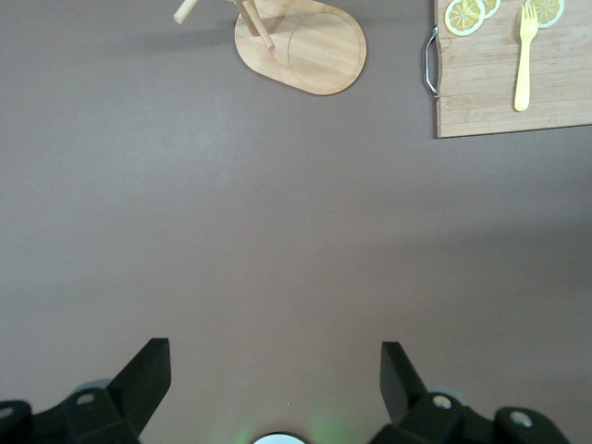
Straight-line distance, pixel (462, 370) to the table at (276, 371): 36.0 centimeters.
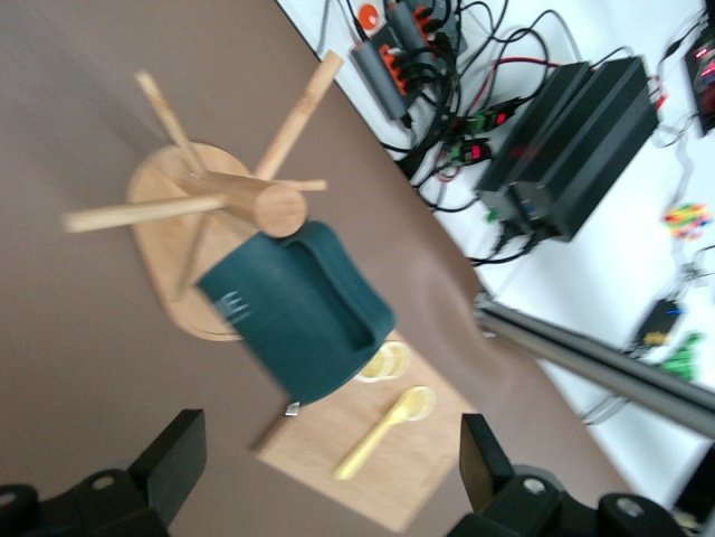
Straight-line distance, the cup at (296, 319) to pixel (671, 85): 96.4 centimeters.
